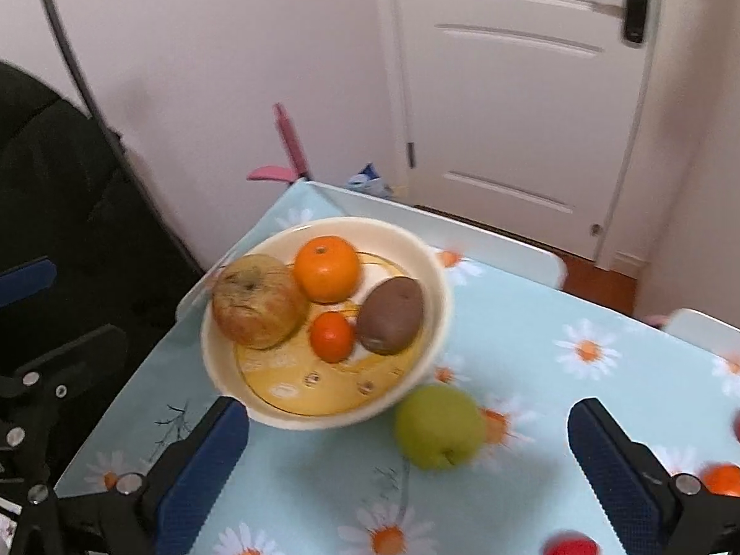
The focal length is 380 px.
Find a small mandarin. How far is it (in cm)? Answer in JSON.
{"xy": [332, 337], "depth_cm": 26.0}
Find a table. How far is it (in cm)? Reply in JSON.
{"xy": [343, 498], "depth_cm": 22.1}
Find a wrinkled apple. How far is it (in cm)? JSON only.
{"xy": [259, 309], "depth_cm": 25.0}
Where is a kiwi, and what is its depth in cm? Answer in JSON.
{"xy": [391, 315], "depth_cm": 26.2}
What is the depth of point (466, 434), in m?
0.204
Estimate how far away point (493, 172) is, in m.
1.253
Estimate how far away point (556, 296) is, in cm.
30.5
